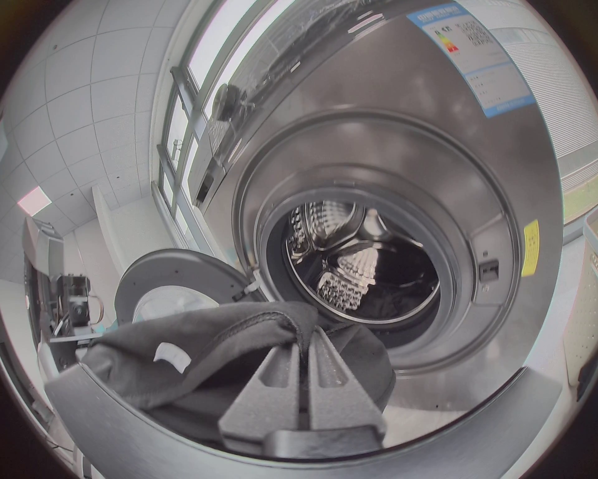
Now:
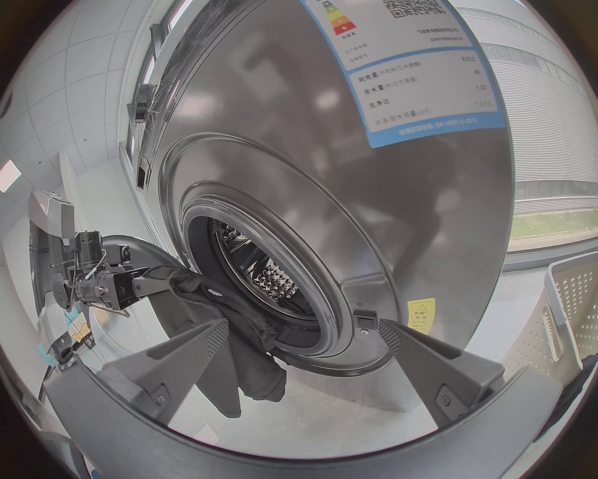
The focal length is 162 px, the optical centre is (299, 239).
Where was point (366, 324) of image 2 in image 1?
[488, 277]
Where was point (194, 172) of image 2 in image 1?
[300, 158]
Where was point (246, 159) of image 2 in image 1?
[383, 130]
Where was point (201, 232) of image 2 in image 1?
[274, 239]
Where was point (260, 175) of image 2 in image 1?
[397, 142]
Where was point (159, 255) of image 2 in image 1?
[223, 269]
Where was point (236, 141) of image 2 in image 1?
[373, 115]
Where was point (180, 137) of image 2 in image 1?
[289, 122]
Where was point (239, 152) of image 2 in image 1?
[375, 124]
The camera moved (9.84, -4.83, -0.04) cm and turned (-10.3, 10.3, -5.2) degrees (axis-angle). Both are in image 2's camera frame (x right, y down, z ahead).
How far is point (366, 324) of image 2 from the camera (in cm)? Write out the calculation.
Same point in image 1: (488, 277)
Lens distortion: too large to triangulate
Depth by eye ≈ 13.8 cm
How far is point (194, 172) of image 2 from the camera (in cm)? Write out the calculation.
Same point in image 1: (300, 158)
Lens distortion: too large to triangulate
Depth by eye ≈ 15.2 cm
